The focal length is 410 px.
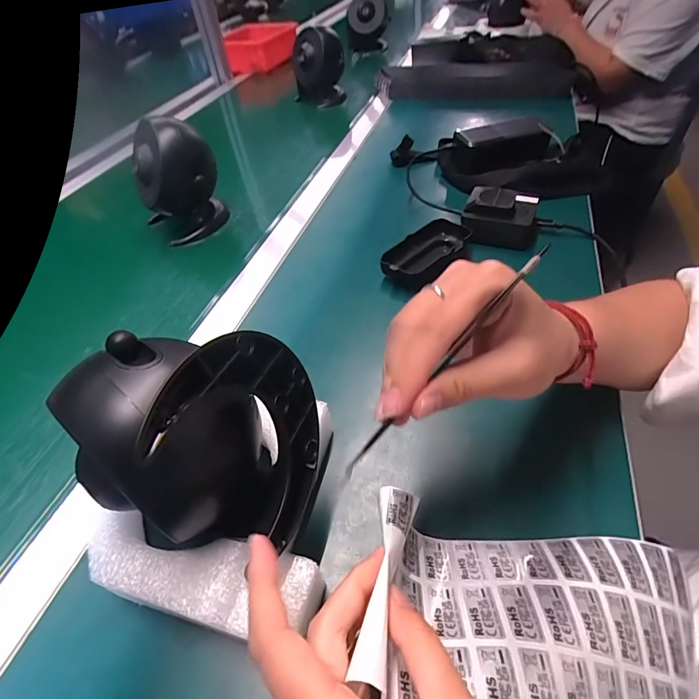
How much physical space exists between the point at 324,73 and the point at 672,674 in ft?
3.194

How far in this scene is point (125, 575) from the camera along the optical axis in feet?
0.756

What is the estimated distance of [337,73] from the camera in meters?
0.858

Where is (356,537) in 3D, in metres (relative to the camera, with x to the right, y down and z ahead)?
(0.004, 0.124, 0.271)

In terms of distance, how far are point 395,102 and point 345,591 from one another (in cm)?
89.7

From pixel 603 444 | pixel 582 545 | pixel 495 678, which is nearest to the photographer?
pixel 495 678

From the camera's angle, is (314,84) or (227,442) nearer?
(227,442)

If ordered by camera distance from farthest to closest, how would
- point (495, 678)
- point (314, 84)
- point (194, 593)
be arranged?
point (314, 84), point (194, 593), point (495, 678)

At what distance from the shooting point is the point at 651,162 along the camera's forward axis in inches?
43.30

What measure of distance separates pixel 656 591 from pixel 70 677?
1.102 feet

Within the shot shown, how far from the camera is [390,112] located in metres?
0.845

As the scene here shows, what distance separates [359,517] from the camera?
279 millimetres

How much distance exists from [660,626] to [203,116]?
1342 millimetres

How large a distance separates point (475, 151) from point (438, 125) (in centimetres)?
25.3

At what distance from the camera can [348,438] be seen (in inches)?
12.82

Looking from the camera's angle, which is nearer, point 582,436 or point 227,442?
point 227,442

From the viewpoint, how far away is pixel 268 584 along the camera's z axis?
169 millimetres

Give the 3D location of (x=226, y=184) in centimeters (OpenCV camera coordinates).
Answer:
(-37.6, -50.4, 125.6)

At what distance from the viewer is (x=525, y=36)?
87.8 cm

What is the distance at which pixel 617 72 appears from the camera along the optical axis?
96.0cm

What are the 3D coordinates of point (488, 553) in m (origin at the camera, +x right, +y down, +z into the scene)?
(0.085, 0.125, 0.252)

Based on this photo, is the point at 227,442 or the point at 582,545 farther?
the point at 582,545

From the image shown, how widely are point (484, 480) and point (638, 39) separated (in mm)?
1174
